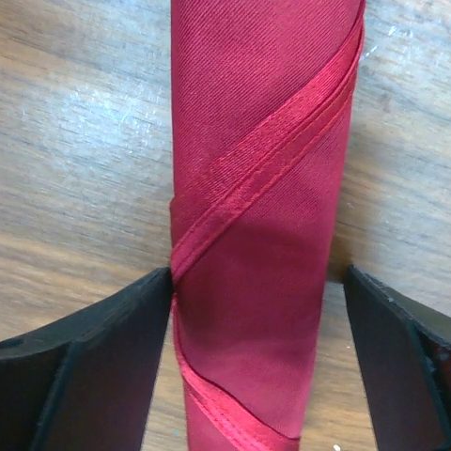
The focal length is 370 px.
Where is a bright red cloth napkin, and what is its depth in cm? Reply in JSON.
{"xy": [265, 68], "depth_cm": 9.8}
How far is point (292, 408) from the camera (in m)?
0.16
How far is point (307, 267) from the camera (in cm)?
12.6
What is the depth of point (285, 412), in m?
0.16
